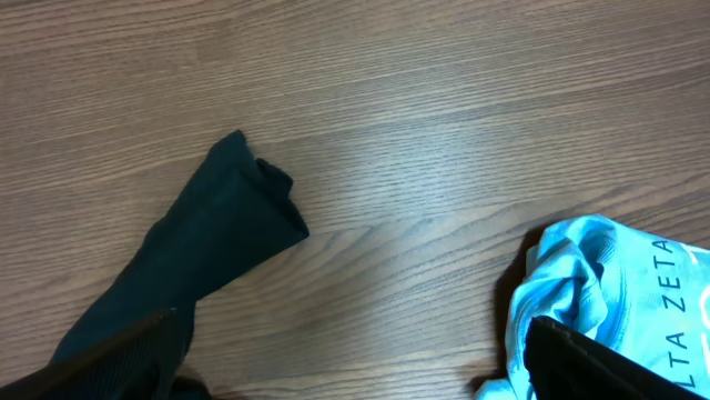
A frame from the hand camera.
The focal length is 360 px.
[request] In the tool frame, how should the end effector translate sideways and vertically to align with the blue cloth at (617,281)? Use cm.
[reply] 21.1 to the right and 11.3 down
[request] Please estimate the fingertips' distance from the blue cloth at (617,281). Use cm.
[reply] 28.7
